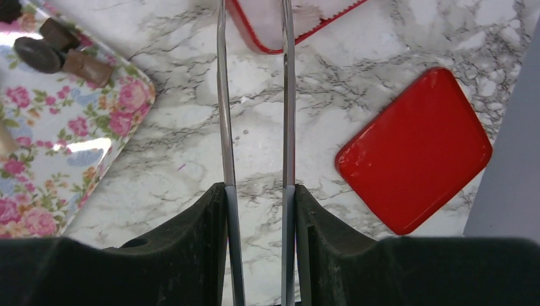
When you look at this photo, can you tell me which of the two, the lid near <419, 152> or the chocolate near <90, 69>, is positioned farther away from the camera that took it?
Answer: The lid.
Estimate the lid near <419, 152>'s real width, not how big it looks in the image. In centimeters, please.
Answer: Approx. 18.8 centimeters.
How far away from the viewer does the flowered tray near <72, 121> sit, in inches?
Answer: Approx. 10.8 inches.
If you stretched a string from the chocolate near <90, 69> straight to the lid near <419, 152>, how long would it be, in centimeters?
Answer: Approx. 39.5 centimeters.
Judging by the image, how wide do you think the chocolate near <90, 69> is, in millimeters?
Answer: Approx. 20 millimeters.
